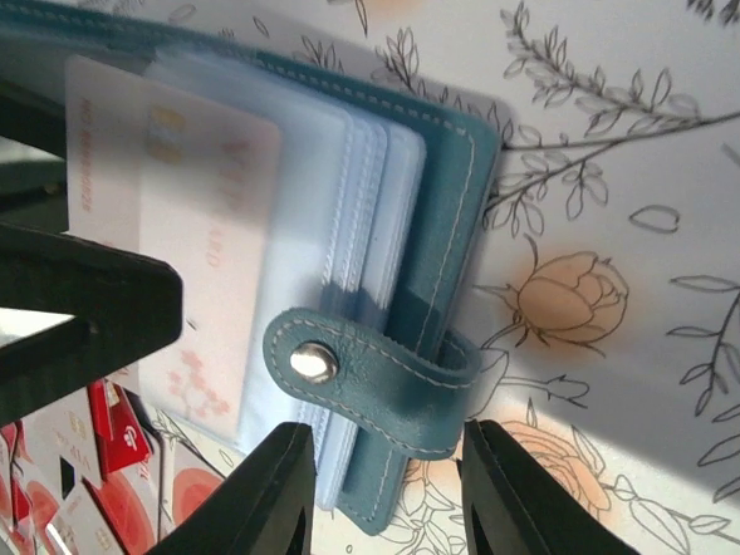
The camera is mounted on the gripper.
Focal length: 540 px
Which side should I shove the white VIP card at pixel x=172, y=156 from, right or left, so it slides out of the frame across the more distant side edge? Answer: left
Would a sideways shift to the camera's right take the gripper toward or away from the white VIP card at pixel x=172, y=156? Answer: away from
